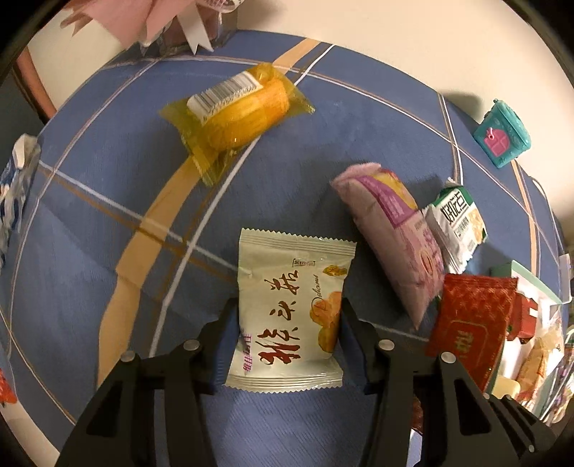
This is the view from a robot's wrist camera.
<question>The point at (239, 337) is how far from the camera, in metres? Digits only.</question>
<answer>0.104</answer>
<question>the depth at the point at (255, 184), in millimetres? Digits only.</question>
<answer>147</answer>
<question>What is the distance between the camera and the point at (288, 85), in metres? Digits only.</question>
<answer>0.140</answer>
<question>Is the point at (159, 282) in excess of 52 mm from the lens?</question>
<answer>yes</answer>
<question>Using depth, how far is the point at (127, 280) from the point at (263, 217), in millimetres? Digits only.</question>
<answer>103</answer>
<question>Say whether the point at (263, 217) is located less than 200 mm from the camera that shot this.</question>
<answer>yes</answer>
